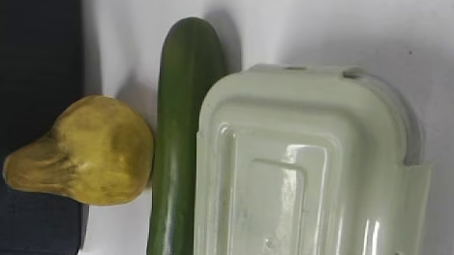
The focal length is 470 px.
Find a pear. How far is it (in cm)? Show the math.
Pixel: (94, 157)
Edges: (71, 197), (91, 96)
Span in pixels = sqrt((91 - 71)^2 + (197 - 96)^2) = 103 px
Real span ≈ 6.6 cm
Depth = focal length * real span / span in pixels = 470 * 6.6 / 103 = 30.1 cm
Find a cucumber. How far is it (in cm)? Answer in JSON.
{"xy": [193, 64], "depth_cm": 25.7}
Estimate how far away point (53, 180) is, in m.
0.295
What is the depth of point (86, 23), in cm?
36.9
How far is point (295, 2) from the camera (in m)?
0.251
